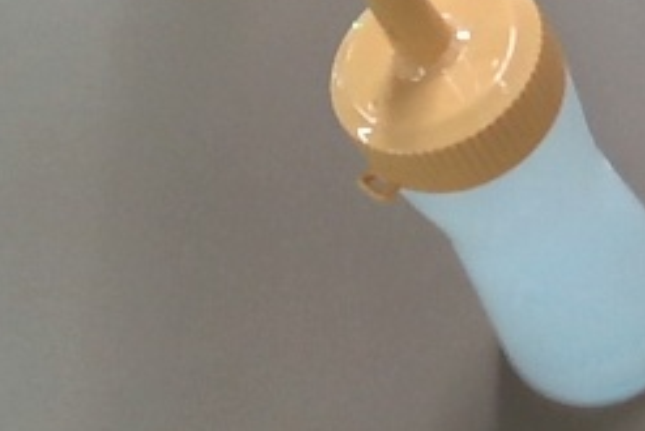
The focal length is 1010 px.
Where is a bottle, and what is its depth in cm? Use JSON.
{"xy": [455, 97], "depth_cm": 21.9}
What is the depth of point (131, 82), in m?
0.516
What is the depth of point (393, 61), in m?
0.228
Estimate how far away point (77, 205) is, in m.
0.487
